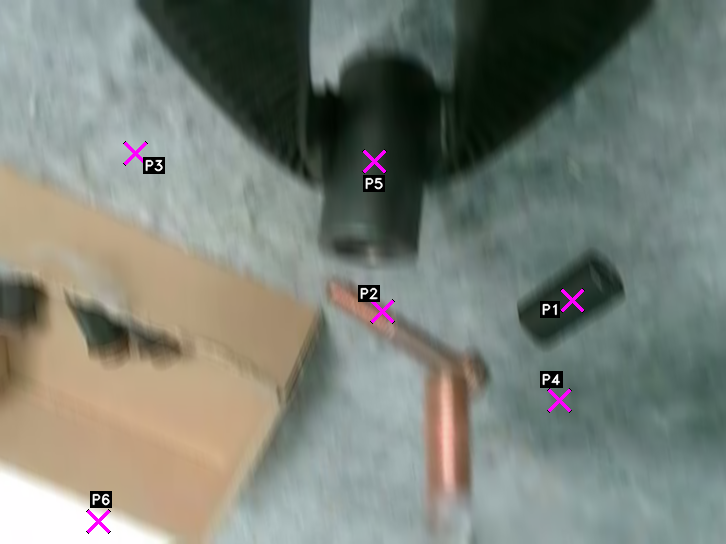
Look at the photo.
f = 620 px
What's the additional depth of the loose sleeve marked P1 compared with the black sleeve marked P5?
4.2 inches
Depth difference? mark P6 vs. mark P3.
7.1 inches
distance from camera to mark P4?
10.4 inches
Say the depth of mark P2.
9.9 inches
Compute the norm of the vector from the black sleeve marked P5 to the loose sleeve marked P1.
5.1 inches
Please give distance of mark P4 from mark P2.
3.4 inches
